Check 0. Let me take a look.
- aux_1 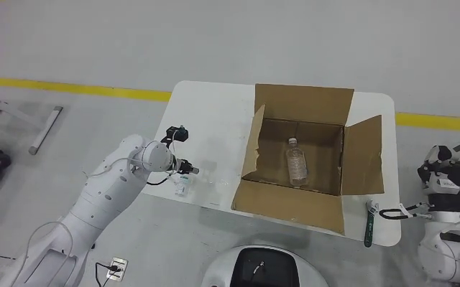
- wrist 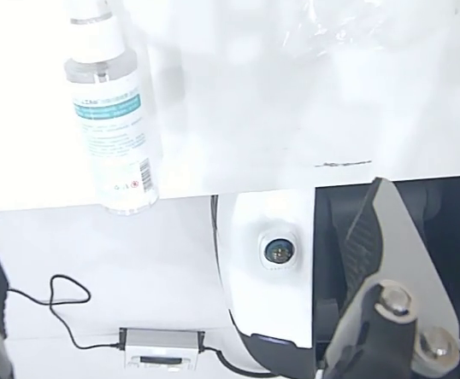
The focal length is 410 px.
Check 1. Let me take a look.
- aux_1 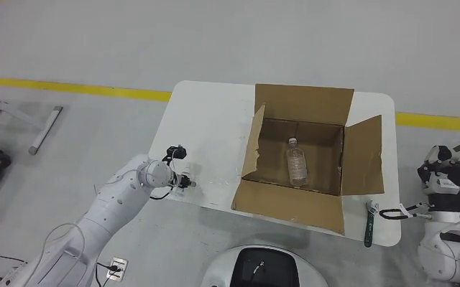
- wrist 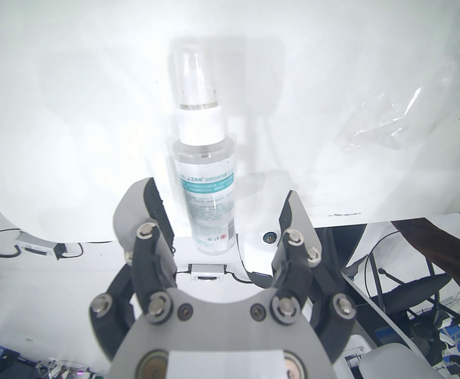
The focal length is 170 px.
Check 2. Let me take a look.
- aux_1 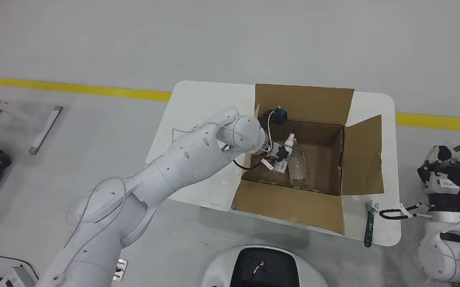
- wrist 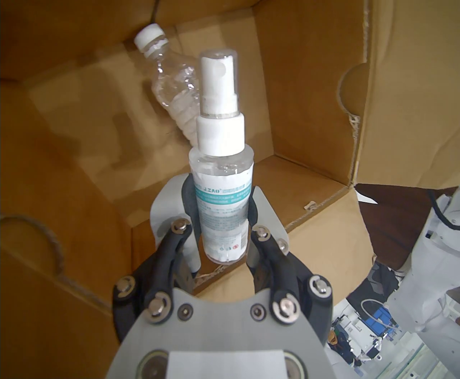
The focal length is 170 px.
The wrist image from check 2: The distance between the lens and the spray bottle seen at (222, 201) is 10.9 centimetres.
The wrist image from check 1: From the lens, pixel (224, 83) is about 10.7 centimetres away.
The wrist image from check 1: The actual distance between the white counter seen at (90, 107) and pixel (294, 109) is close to 13.8 centimetres.
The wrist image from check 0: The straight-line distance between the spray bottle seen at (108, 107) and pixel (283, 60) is 10.5 centimetres.
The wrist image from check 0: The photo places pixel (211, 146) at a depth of 26.7 centimetres.
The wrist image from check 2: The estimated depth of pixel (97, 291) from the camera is 13.6 centimetres.
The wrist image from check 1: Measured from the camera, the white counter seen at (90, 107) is 10.8 centimetres away.
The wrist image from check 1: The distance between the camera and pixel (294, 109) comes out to 11.8 centimetres.
